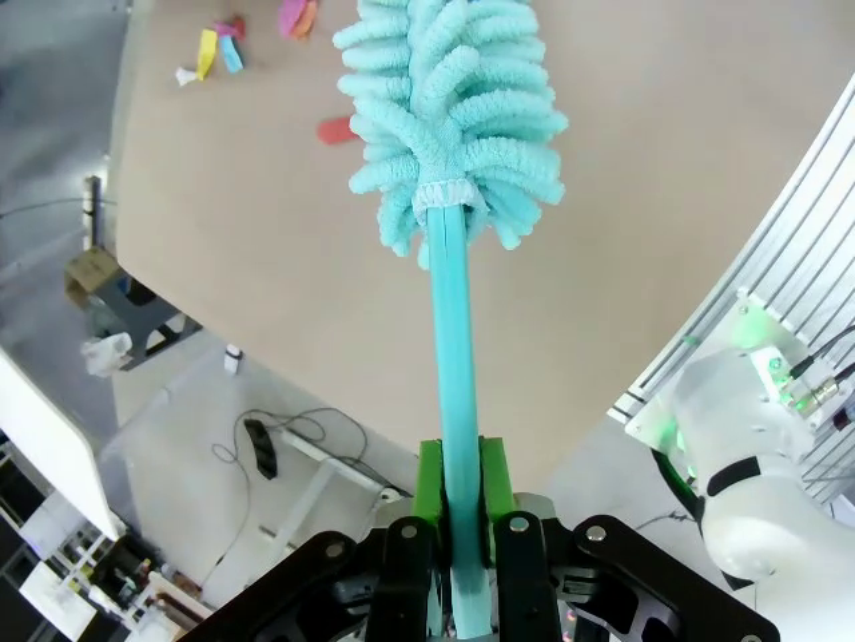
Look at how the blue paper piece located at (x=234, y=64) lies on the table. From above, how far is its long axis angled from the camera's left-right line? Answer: 72°
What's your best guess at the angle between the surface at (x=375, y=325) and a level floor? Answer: 0°
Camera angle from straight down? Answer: 35°
